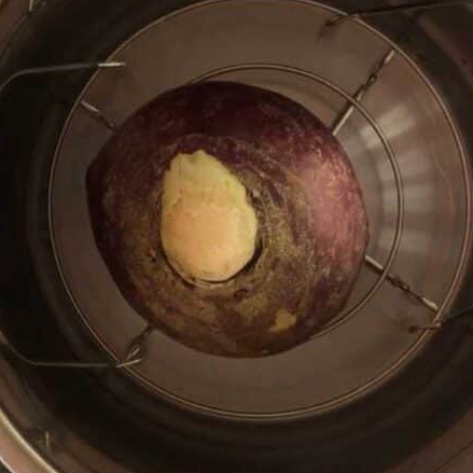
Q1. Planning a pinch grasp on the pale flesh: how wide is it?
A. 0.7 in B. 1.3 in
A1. B

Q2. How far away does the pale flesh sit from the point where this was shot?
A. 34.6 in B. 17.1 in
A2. B

